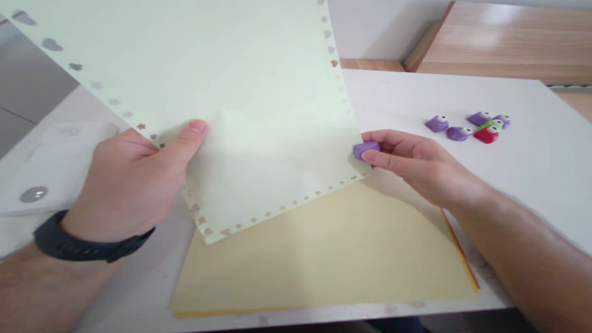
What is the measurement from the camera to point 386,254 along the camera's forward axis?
0.264 metres

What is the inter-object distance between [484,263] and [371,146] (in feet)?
0.717

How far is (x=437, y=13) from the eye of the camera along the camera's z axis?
658 mm

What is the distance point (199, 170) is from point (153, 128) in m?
0.066

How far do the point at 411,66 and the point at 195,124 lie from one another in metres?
1.045

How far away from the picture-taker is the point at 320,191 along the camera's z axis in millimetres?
260

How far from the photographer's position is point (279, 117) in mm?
210

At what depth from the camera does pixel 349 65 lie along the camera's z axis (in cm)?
84.2

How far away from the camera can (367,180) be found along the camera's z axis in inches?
11.54

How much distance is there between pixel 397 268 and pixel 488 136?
0.311 meters

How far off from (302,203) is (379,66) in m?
1.008

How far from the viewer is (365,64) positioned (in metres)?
0.863

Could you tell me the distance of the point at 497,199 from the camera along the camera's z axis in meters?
0.191

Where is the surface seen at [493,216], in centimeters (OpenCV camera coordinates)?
(18.3, 6.0, 19.4)

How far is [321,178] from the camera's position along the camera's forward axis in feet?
0.834

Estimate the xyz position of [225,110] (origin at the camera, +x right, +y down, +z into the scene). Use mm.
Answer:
(-69, -74, 198)

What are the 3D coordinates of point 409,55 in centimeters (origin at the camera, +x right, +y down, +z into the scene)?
(53.4, -68.4, 81.9)

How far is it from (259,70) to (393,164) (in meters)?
0.180
